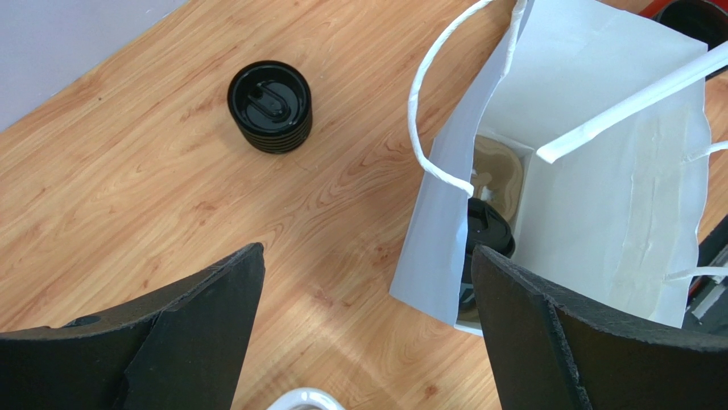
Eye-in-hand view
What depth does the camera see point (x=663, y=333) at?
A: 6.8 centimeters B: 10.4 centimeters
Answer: A
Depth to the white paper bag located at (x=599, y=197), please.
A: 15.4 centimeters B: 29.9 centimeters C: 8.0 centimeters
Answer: B
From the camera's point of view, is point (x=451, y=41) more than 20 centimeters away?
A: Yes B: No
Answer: A
